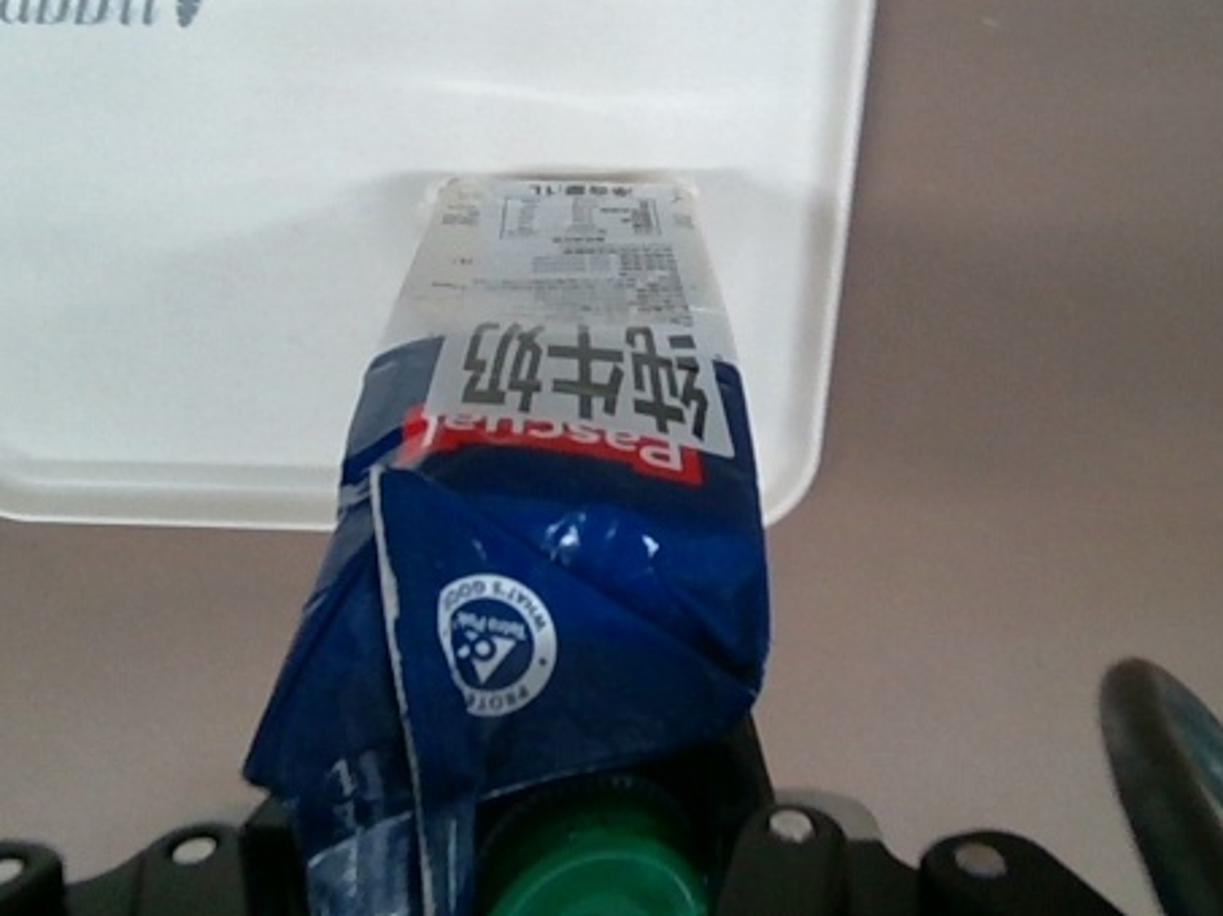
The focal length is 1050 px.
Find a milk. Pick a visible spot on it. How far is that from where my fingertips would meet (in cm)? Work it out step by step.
Where the fingertips would meet: pixel (542, 736), depth ≈ 16.4 cm
Milk: pixel (552, 568), depth ≈ 14.3 cm
Ahead = object depth − fingertip depth = 14.3 − 16.4 = -2.1 cm
Right of the fingertips ≈ 0.3 cm
Down from the fingertips ≈ -3.1 cm
Straight-line distance = √(ahead² + right² + down²) = √((-2.1)² + 0.3² + (-3.1)²) = 3.8 cm
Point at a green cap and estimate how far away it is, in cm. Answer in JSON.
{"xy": [592, 909], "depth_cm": 12.9}
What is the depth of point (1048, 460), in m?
0.363
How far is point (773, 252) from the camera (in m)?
0.323
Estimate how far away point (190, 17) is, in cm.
29.5
